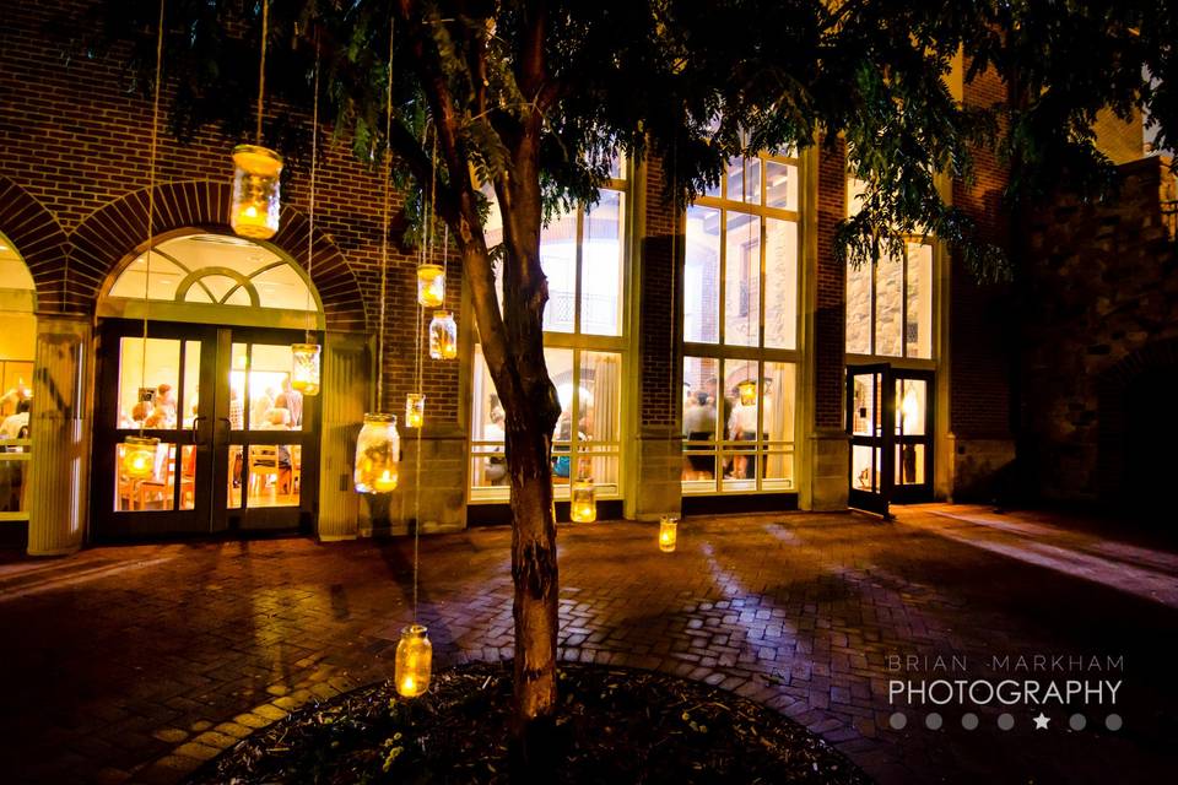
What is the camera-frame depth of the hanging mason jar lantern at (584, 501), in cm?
397.3
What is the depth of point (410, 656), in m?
2.512
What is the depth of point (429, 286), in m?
4.027
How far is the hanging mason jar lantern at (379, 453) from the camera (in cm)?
261.7
